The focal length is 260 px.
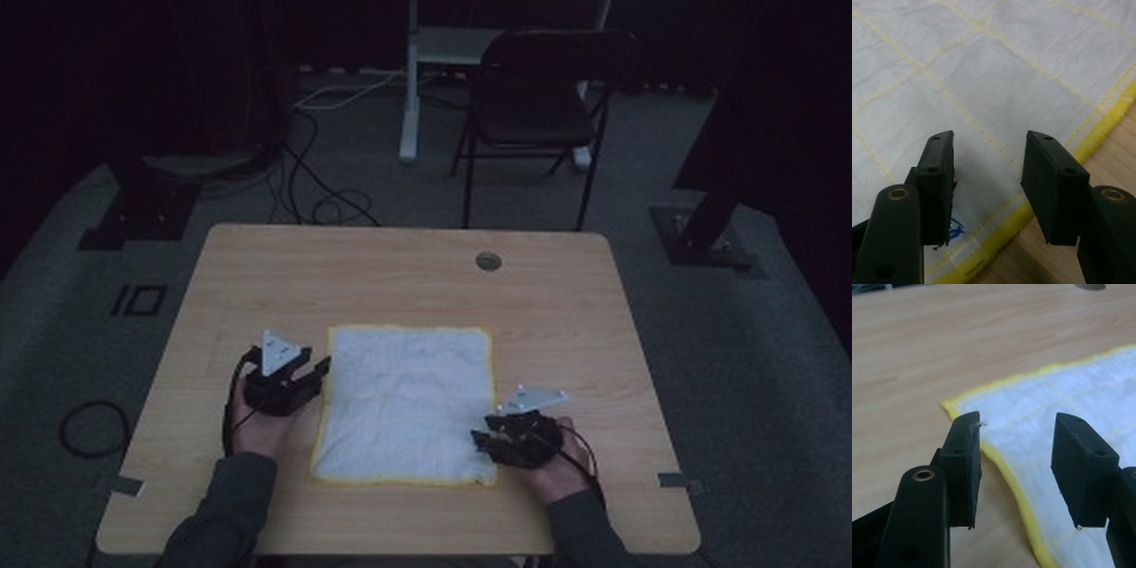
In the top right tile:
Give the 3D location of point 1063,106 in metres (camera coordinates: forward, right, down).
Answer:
(0.134, 0.034, -0.018)

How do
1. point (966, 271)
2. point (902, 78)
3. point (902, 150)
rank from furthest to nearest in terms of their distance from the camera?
point (902, 78)
point (902, 150)
point (966, 271)

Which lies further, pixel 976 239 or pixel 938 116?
pixel 938 116

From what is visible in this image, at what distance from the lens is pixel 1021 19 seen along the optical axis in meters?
0.162

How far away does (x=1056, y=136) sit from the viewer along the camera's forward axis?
0.415 ft

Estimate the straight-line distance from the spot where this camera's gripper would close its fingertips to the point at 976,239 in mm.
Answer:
34

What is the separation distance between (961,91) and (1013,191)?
0.059 m

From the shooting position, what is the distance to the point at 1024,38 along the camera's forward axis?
6.10 inches

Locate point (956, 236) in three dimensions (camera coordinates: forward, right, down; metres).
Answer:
(0.105, -0.016, 0.039)

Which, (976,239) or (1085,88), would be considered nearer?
(976,239)

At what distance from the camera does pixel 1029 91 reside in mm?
138

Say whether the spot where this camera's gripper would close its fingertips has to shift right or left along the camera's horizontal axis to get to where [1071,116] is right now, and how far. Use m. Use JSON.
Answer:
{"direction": "right", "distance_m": 0.042}

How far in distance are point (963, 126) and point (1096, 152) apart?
0.206 ft

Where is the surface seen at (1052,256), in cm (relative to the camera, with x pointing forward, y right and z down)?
(10.4, 2.3, 4.5)

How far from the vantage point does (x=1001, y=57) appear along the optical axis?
0.148 m

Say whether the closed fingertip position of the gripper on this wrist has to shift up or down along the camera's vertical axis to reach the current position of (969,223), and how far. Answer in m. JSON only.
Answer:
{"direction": "down", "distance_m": 0.028}

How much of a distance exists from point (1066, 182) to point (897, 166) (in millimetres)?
81

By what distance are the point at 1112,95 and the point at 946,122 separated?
0.086m

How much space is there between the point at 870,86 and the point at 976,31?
72 millimetres

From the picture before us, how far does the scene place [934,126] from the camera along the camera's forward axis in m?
0.127

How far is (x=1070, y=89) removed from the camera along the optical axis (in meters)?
0.139

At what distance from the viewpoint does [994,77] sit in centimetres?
14.1

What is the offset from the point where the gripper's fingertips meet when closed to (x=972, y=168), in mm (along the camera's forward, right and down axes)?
(5, -6, 6)

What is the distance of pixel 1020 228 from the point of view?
108mm

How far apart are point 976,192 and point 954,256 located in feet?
0.090

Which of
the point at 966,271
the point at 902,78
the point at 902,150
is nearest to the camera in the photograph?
the point at 966,271

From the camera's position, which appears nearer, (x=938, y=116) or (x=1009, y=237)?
(x=1009, y=237)
